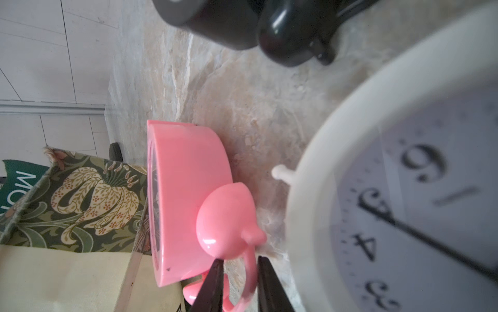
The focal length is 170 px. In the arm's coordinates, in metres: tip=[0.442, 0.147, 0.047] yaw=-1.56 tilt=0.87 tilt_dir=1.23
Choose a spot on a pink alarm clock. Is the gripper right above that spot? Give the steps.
Pink alarm clock: at (186, 188)
Where the gripper would land: (276, 241)
Error right in the picture ≈ -0.026 m
Error up in the picture ≈ 0.037 m
Picture right, in the arm's axes = (cos(yaw), sin(yaw)) = (cos(-1.56), sin(-1.56)) = (0.011, -1.000)
Picture up, in the arm's axes = (-sin(yaw), cos(yaw)) = (1.000, 0.011)
Move = error right · picture right + error up · picture up = -0.026 · (0.011, -1.000) + 0.037 · (1.000, 0.011) = (0.037, 0.026) m
Target = tip + move = (0.442, 0.147) + (0.037, 0.026) = (0.479, 0.173) m
Distance to move = √(0.037² + 0.026²) = 0.045 m
Lined up (within 0.02 m)? 0.045 ≥ 0.02, so no
